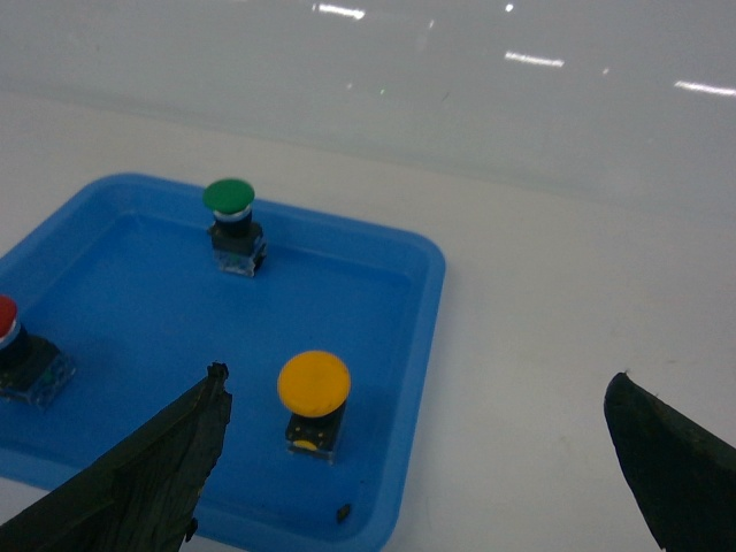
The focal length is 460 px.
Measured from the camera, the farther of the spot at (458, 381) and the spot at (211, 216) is the spot at (211, 216).
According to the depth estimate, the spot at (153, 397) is 30.9 centimetres from the camera.
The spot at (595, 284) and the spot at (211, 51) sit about 48.1 centimetres from each other.
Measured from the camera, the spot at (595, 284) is 42.2 centimetres away.
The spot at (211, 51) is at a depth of 52.1 centimetres.
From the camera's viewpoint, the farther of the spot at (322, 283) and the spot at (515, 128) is the spot at (515, 128).
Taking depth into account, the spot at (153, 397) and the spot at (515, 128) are 43.5 centimetres apart.
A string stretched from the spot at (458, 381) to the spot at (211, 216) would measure 25.8 centimetres.
